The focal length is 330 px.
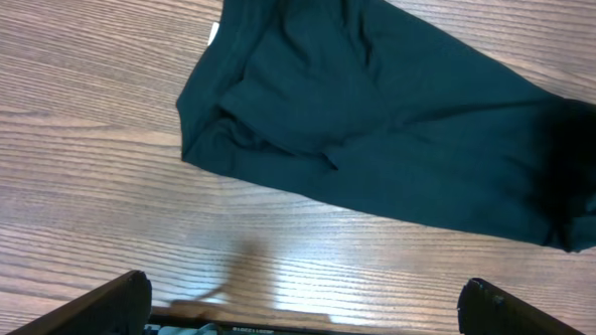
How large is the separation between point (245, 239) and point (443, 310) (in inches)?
10.70

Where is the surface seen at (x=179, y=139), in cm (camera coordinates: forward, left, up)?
(36.1, 12.9, 3.1)

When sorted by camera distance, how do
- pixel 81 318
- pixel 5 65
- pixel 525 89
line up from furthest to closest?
pixel 525 89 → pixel 5 65 → pixel 81 318

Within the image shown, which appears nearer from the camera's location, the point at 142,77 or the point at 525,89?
the point at 142,77

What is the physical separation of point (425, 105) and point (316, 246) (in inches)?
8.39

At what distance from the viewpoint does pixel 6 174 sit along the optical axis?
0.343 m

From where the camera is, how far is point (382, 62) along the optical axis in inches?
14.74

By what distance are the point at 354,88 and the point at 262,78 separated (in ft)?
0.345

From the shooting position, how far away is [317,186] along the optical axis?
37.8 cm

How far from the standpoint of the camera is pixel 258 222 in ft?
1.236

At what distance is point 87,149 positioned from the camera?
35.0 centimetres

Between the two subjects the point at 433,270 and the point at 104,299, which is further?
the point at 433,270

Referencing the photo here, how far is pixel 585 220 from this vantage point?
0.388 meters

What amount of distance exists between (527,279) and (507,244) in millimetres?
58

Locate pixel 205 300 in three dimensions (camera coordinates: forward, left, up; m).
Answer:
(0.376, 0.106, -0.154)

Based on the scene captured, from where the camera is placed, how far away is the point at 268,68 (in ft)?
1.181

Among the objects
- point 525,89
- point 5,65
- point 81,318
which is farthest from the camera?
point 525,89

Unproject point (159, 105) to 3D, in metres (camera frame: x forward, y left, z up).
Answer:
(0.355, 0.148, 0.067)

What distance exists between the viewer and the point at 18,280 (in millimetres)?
352

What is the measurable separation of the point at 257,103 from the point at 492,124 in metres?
0.287

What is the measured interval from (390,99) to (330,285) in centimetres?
23.3

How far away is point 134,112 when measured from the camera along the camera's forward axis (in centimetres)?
35.3

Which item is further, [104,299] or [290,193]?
[290,193]
